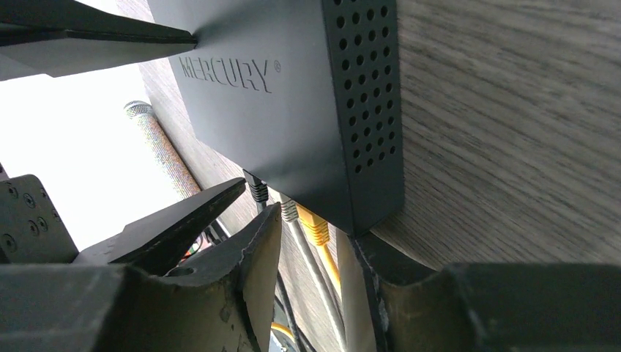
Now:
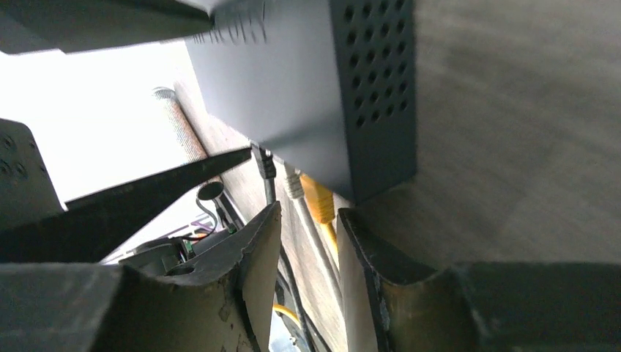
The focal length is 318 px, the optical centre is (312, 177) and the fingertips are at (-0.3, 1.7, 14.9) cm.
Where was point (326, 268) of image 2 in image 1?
[322, 289]
